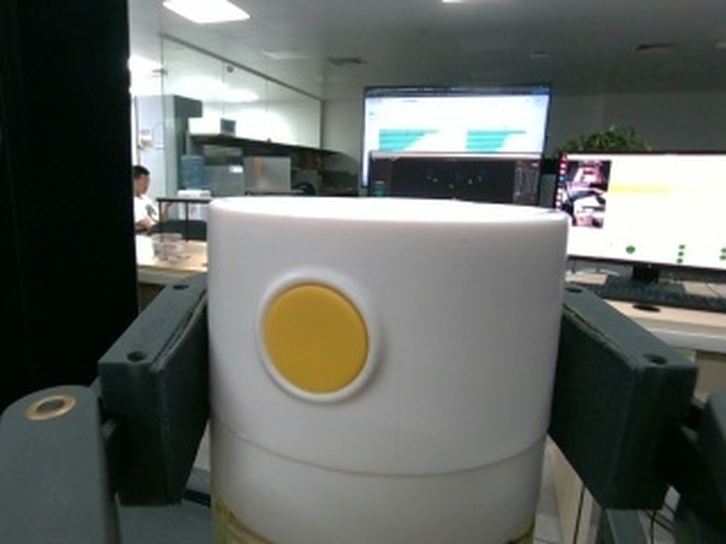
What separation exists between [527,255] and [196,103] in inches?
203.47

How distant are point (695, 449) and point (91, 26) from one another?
1359 millimetres

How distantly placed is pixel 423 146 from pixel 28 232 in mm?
3468

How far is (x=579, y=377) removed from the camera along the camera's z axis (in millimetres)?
83

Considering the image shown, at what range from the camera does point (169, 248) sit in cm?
177.3

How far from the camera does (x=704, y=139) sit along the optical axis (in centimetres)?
528.2

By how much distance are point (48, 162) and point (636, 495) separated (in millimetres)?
1360

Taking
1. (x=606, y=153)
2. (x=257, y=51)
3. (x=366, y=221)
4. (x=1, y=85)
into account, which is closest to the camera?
(x=366, y=221)

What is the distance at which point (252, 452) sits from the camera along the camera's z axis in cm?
7.3

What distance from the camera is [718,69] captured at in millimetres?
4878

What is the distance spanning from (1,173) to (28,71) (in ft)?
0.824

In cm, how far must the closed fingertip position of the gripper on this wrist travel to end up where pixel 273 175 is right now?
459.9

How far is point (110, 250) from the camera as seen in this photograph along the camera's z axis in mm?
1186

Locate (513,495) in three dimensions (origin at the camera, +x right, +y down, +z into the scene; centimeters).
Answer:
(2.2, 3.3, 7.5)

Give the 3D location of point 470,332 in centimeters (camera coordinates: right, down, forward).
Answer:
(1.4, 0.8, 6.7)

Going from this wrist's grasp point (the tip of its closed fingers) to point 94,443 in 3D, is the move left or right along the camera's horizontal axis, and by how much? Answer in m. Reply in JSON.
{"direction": "left", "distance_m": 0.034}

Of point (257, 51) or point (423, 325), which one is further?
point (257, 51)

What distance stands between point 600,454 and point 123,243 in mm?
1280

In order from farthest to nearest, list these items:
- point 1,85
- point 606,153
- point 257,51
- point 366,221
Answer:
point 257,51 → point 606,153 → point 1,85 → point 366,221

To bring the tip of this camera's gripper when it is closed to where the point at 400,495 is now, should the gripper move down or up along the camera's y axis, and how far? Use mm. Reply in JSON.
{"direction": "down", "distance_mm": 24}

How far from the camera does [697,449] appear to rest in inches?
2.70

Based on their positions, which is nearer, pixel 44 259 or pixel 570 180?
pixel 44 259

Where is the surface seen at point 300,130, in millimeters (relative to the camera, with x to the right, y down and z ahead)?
(-756, -1708, 5906)

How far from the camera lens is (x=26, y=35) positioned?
1.087 m

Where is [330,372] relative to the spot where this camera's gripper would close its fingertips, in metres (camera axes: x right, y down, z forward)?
(-0.004, 0.007, -0.047)

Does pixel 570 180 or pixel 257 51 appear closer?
pixel 570 180

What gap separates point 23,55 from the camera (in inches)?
43.09
